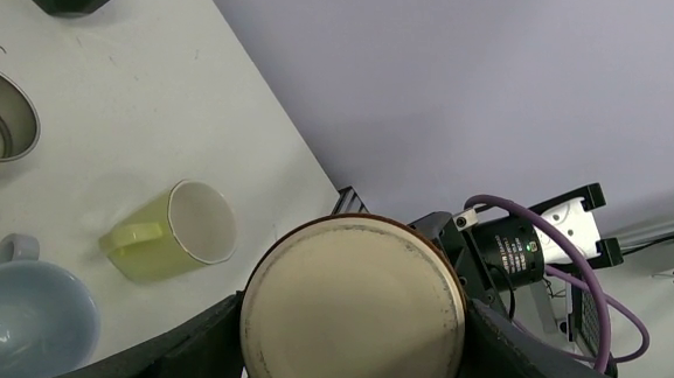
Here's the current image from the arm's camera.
Prompt: Cutting the photo along a vertical line between the pale yellow mug @ <182, 231> and the light blue mug @ <50, 324>, which half, right or left, would the light blue mug @ <50, 324> end up in?
A. right B. left
Response: B.

Prompt: Scanning sideways across the image, starting from which edge, left or right, would the pale yellow mug @ <182, 231> turn up later?
A. right B. left
Response: A.

Prompt: When handing tools across in bottom-to-top image order, which of the light blue mug @ <50, 324> or the pale yellow mug @ <182, 231> passes over last?
A. the pale yellow mug B. the light blue mug
Response: A.

Prompt: Which side of the image centre has room free of the light blue mug @ <50, 324>, left or right?
A. left B. right
Response: B.

